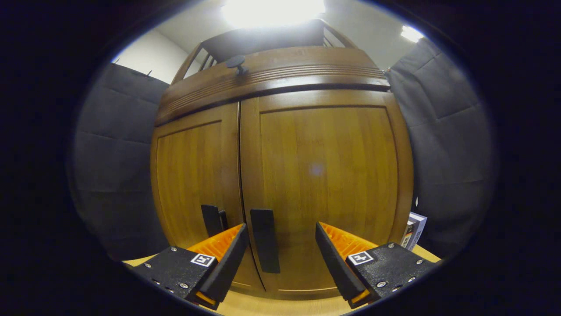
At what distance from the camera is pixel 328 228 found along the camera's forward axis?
0.126m

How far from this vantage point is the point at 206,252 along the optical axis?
7.6 centimetres

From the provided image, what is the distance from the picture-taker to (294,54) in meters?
0.215

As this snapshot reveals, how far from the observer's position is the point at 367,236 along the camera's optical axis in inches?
6.83

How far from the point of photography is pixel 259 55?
0.751 feet

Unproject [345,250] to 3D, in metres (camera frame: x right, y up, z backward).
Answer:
(0.049, -0.078, -0.080)

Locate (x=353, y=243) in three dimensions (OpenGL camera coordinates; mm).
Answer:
(59, -77, -86)

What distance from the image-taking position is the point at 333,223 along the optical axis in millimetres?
187

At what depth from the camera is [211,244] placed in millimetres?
90

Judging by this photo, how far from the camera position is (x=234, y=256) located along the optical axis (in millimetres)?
90

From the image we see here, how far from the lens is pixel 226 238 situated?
10.8 centimetres

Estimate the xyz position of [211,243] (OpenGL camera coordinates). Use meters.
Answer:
(-0.061, -0.080, -0.092)
